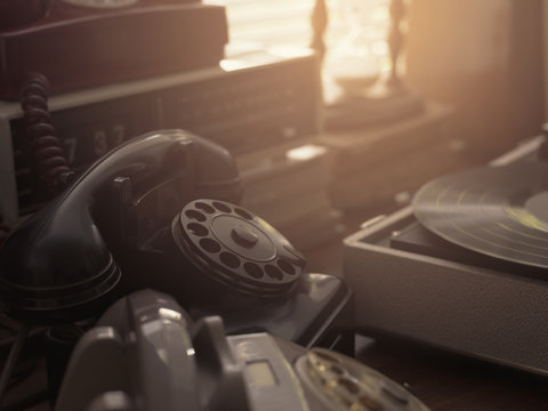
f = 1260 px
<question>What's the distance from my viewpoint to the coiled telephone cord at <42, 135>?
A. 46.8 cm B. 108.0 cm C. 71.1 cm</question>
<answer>B. 108.0 cm</answer>
